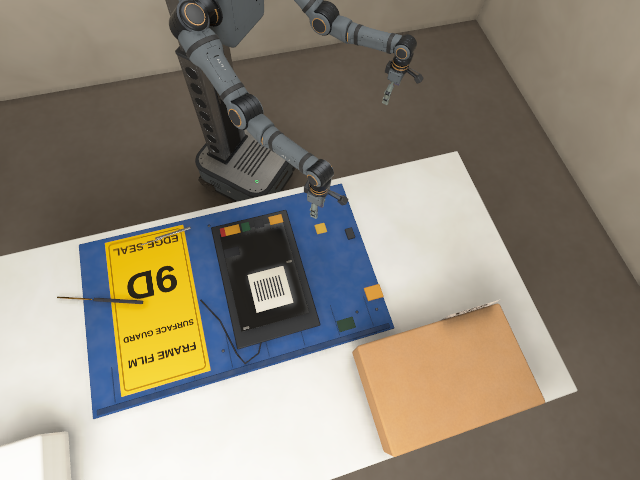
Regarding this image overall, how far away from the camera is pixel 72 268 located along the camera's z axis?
1.405m

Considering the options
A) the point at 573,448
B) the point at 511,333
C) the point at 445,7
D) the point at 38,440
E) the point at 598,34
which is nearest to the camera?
the point at 38,440

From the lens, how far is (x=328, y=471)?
1211 mm

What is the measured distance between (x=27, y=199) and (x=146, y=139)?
29.29 inches

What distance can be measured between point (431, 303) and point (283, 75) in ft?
6.623

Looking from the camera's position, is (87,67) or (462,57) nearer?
(87,67)

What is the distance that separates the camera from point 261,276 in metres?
1.412

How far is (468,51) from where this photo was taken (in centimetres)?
296.1

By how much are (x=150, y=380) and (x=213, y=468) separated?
0.332m

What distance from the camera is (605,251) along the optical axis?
2387mm

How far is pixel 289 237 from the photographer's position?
1482 millimetres

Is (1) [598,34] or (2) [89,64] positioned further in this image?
(2) [89,64]

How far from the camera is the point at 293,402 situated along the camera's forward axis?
128.0 centimetres

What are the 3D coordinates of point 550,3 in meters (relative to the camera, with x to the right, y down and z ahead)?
(1.397, -1.434, 2.422)

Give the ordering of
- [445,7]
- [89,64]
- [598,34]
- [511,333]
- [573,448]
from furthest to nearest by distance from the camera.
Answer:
[445,7] > [89,64] > [598,34] > [573,448] > [511,333]

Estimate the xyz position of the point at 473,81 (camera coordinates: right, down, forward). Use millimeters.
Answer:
(1095, -1131, 2849)

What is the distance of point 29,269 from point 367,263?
3.911 feet

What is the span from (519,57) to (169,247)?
8.757 feet

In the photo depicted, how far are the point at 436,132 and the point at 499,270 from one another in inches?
56.17

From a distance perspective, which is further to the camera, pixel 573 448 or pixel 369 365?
pixel 573 448

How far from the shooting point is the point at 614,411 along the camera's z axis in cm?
203.7

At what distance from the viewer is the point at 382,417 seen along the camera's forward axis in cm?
115.8

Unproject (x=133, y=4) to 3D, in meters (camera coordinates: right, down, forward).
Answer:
(-1.048, -1.323, 2.244)
